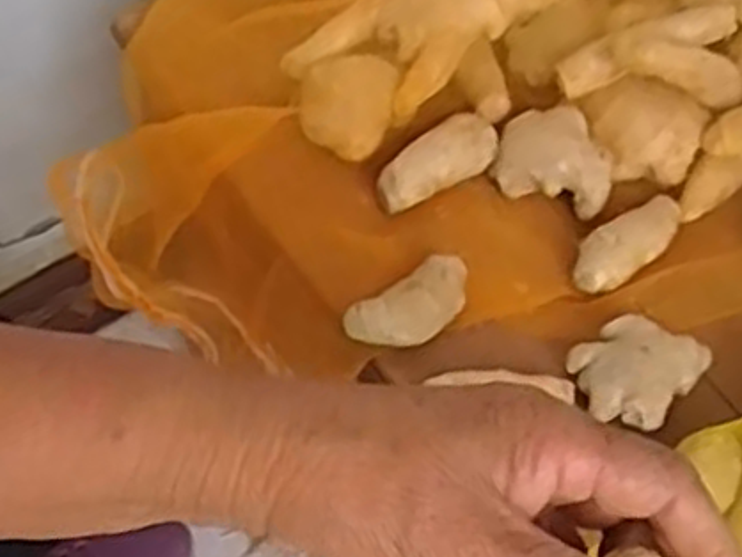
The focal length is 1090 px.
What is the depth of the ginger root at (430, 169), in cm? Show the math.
Endpoints: (378, 191), (497, 131)
Physical size ≈ 6.3 cm
Size in the image = sqrt((497 - 378)^2 + (191 - 131)^2) = 133 px
Distance = focal length * physical size / size in the image = 1090 * 6.3 / 133 = 51.6 cm
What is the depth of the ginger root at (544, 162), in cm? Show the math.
Endpoints: (491, 165), (612, 165)
Physical size ≈ 5.7 cm
Size in the image = 612 - 491 = 121 px
Distance = focal length * physical size / size in the image = 1090 * 5.7 / 121 = 51.3 cm
